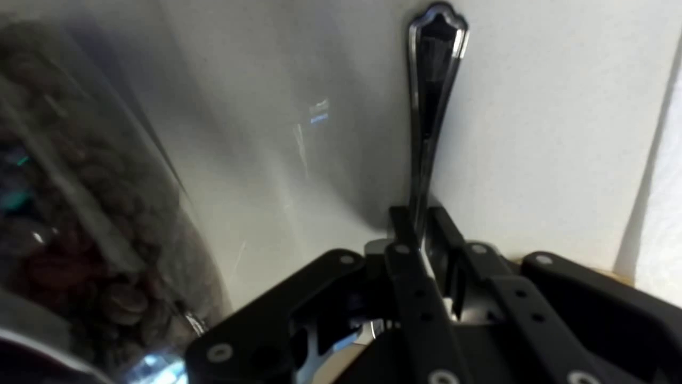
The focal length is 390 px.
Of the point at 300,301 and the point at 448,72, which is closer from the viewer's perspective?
the point at 300,301

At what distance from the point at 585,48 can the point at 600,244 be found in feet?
0.281

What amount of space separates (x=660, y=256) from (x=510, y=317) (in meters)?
0.122

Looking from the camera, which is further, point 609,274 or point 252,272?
point 252,272

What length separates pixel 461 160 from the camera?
155 mm

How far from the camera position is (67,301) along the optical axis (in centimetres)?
8.5

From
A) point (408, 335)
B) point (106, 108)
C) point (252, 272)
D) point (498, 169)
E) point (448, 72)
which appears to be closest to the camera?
point (408, 335)

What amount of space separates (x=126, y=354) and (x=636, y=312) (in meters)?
0.126

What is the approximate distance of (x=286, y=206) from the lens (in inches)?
7.11

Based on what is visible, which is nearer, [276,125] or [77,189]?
[77,189]

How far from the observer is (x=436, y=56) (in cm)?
13.2

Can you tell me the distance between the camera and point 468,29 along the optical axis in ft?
0.421

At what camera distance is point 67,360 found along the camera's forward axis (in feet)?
0.218

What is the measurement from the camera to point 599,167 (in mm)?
148

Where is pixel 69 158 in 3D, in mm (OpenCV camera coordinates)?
(-63, -8, 91)

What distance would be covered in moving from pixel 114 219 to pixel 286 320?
50mm

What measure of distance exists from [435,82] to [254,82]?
6.7 cm

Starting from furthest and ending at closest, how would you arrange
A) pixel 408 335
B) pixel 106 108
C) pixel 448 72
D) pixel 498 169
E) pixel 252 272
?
pixel 252 272 > pixel 498 169 > pixel 448 72 > pixel 106 108 > pixel 408 335

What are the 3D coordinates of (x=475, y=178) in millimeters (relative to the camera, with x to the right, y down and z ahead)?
(54, -6, 159)

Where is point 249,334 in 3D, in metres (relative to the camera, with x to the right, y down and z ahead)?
(-0.021, 0.032, 0.089)

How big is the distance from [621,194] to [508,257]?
0.051 m

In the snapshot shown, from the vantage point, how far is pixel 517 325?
0.282ft

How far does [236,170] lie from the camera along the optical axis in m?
0.173
